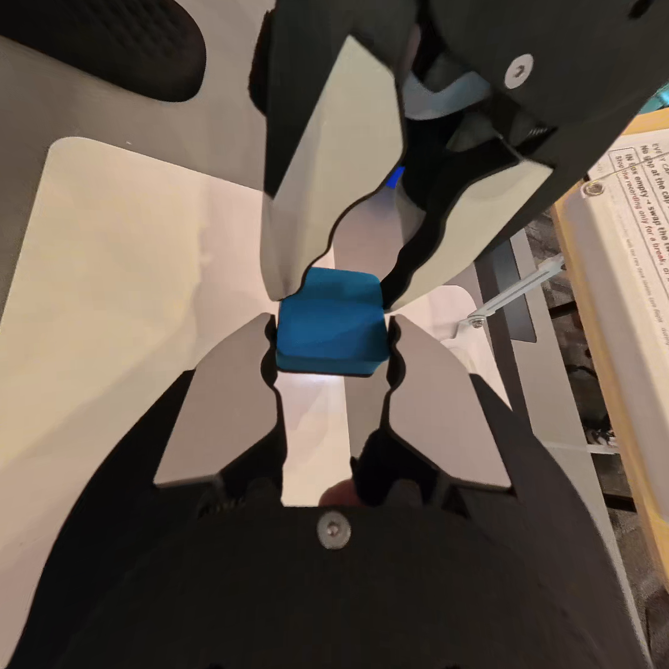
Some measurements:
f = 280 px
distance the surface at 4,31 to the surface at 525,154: 368 millimeters
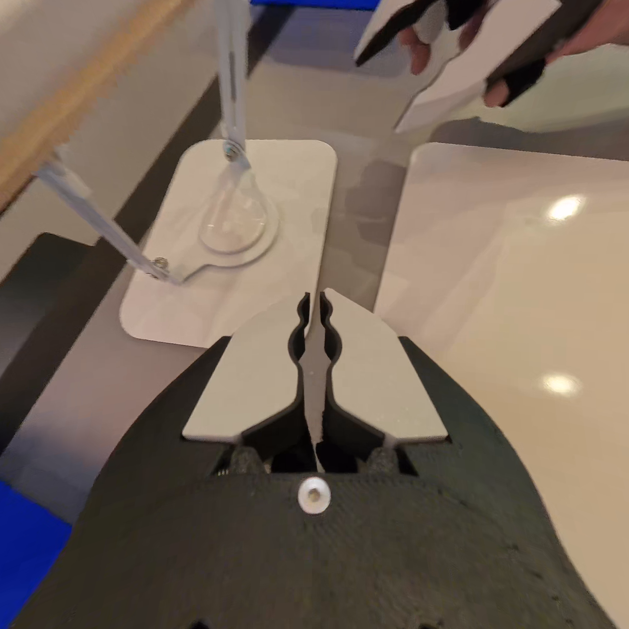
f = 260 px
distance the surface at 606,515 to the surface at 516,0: 290 millimeters
